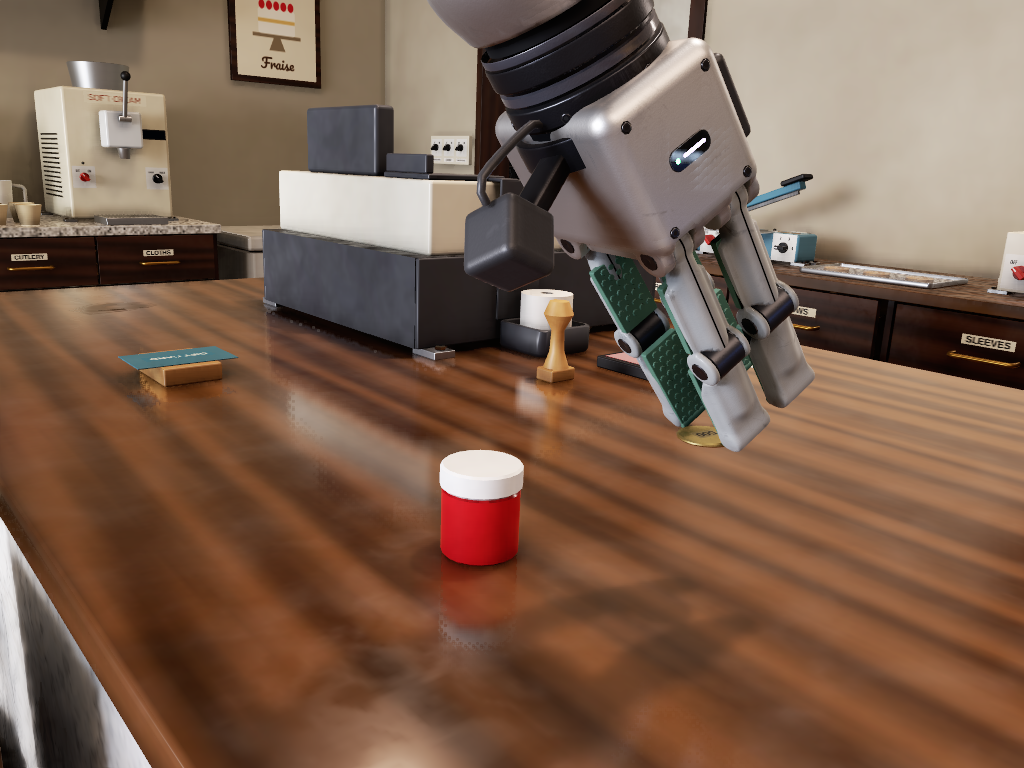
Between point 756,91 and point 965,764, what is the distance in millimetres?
2480

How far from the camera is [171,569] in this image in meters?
0.395

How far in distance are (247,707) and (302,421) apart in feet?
1.128

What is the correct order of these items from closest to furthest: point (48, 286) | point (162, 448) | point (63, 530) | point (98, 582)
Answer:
point (98, 582)
point (63, 530)
point (162, 448)
point (48, 286)

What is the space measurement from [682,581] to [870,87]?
2.205 metres

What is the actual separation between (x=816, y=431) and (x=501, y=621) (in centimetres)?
38.4

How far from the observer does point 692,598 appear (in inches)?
15.27

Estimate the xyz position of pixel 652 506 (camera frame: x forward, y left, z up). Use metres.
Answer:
(0.493, -0.083, -0.072)

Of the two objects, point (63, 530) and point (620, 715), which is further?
point (63, 530)

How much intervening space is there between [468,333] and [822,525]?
0.482 m

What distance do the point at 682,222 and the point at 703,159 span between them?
0.023 m

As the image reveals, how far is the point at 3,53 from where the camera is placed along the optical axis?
295.8 cm

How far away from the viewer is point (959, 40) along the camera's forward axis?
2043mm

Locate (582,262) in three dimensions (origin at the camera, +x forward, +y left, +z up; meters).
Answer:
(0.969, -0.082, 0.141)

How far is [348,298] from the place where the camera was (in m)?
0.935

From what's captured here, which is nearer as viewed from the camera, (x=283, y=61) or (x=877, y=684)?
(x=877, y=684)

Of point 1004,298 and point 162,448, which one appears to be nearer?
point 162,448

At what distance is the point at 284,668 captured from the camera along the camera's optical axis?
1.057 feet

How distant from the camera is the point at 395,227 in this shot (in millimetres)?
879

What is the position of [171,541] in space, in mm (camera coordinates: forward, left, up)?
(424, 173, -80)

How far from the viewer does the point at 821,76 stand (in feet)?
7.616

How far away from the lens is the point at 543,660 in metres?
0.334

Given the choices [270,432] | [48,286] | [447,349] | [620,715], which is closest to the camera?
[620,715]
